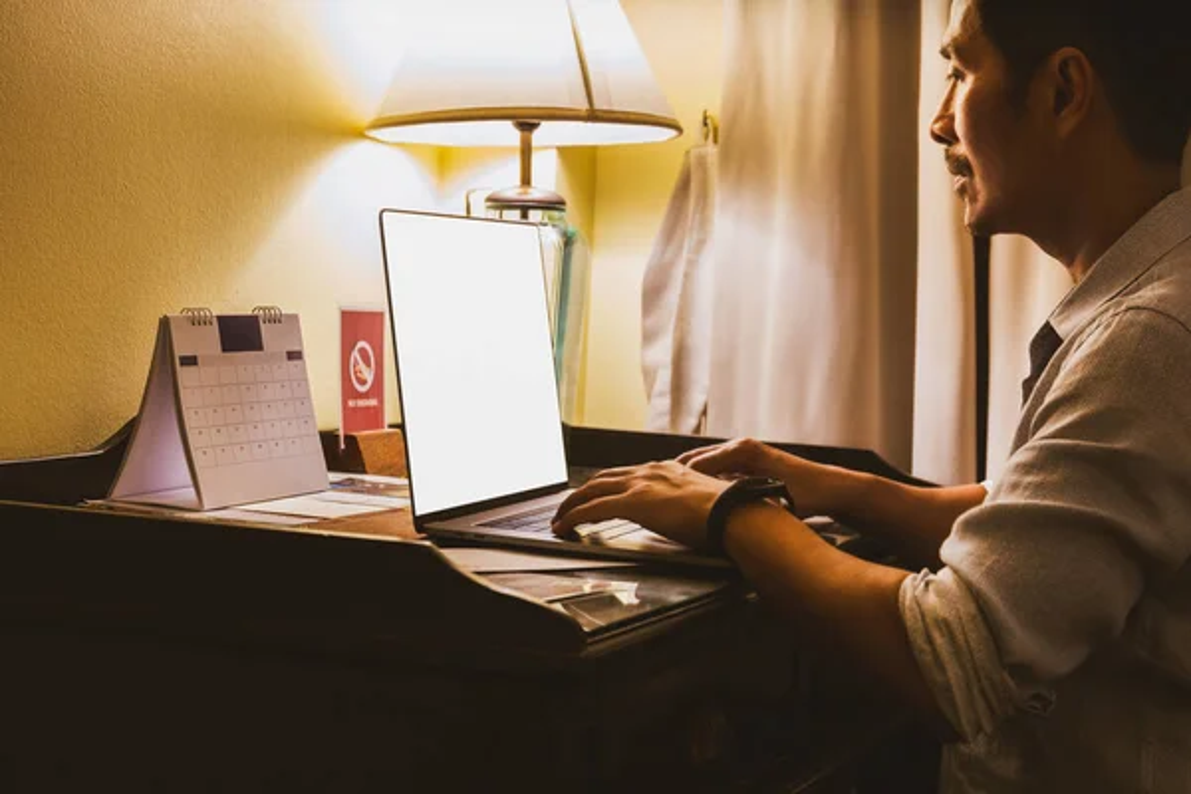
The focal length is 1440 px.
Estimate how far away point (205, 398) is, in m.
1.407
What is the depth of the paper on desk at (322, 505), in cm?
143.7
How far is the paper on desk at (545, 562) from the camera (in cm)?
118.6
